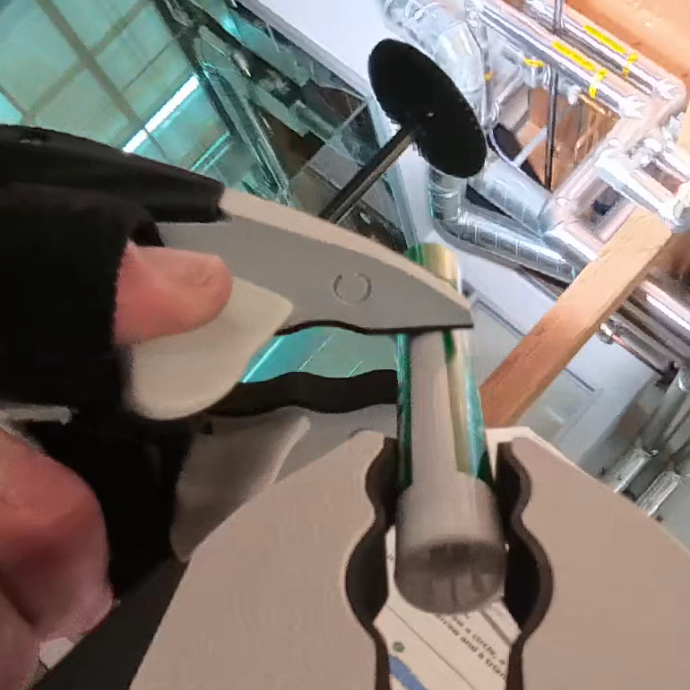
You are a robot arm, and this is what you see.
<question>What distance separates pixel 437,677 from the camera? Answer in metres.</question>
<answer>Approx. 0.34 meters.</answer>
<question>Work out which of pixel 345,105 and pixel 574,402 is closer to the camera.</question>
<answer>Pixel 574,402.</answer>
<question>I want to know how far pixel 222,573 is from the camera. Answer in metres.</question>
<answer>Approx. 0.09 meters.</answer>
